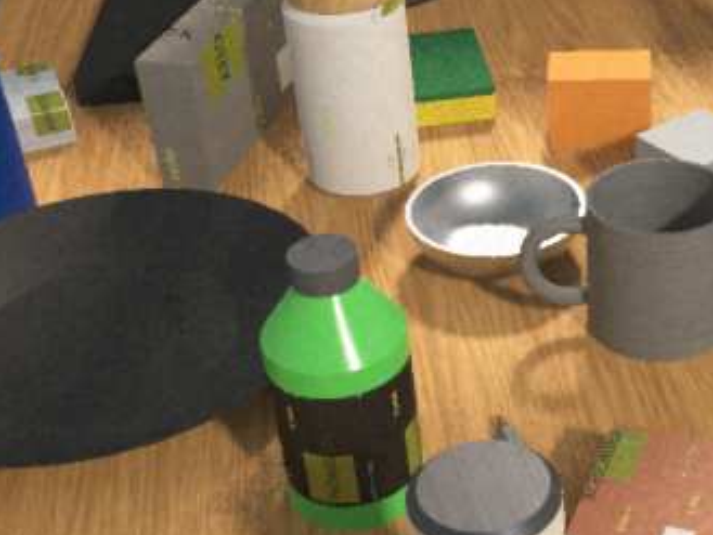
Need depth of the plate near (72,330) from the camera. It's roughly 78.7 cm from the lens.
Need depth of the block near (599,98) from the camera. It's roughly 88.3 cm from the lens.
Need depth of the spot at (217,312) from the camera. It's roughly 78.5 cm from the lens.
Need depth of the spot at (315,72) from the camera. It's roughly 83.4 cm from the lens.
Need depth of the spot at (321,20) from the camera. It's roughly 81.4 cm from the lens.
